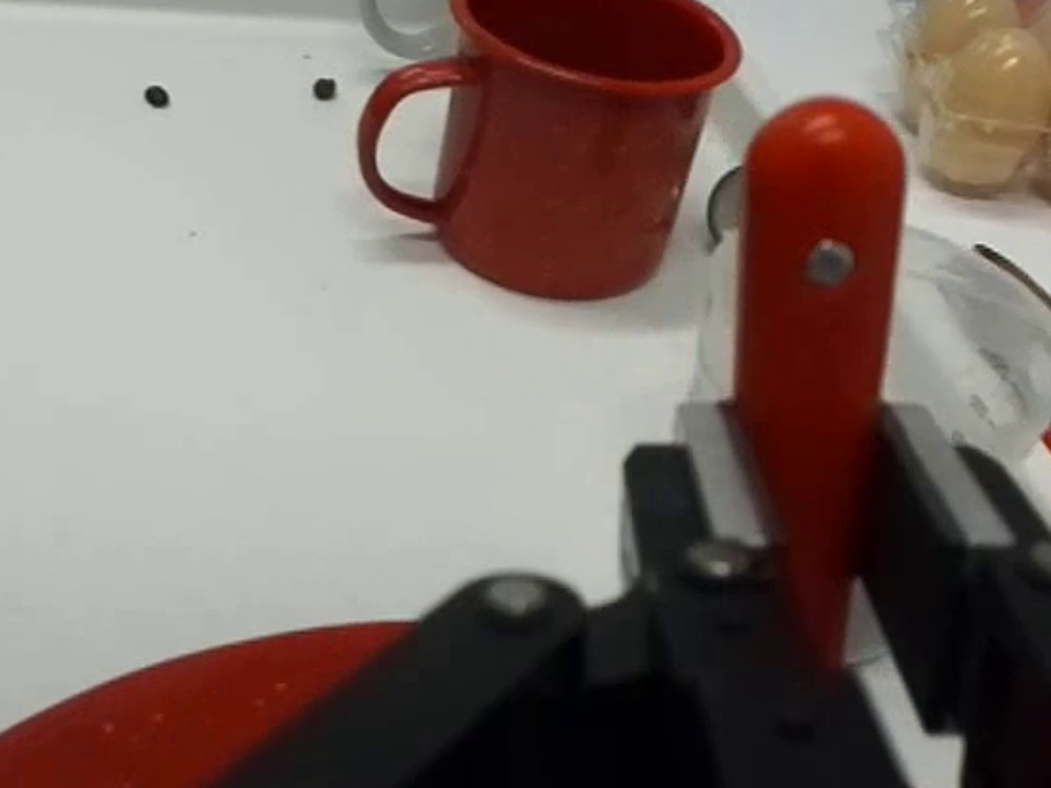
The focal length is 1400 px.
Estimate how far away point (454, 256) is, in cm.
44.3
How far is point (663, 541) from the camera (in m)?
0.142
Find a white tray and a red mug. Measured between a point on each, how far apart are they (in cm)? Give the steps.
White tray: at (29, 408), depth ≈ 36.0 cm
Red mug: at (528, 145), depth ≈ 40.5 cm
Gap across the image ≈ 14.8 cm
Depth gap = 40.5 - 36.0 = 4.5 cm
Straight-line distance = sqrt(gap across the image^2 + depth gap^2) = sqrt(14.8^2 + 4.5^2) = 15.5 cm
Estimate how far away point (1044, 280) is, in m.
0.499
